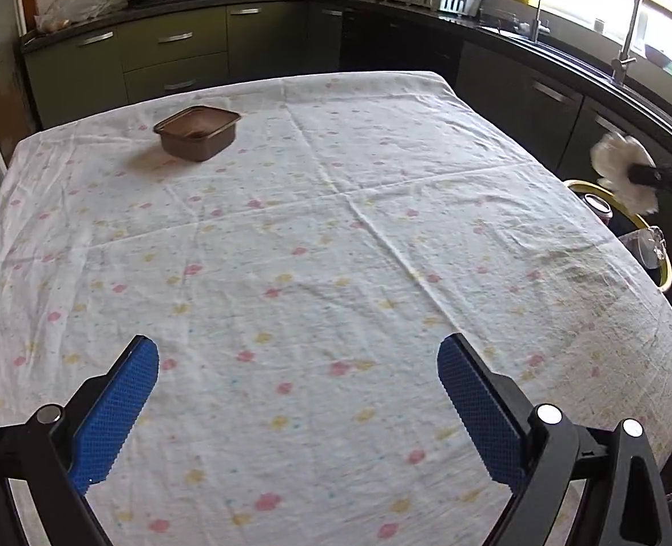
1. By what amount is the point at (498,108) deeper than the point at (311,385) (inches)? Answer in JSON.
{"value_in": 26.2}
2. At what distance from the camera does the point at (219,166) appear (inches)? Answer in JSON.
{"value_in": 11.4}
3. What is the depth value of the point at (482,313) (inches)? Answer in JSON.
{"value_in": 8.2}
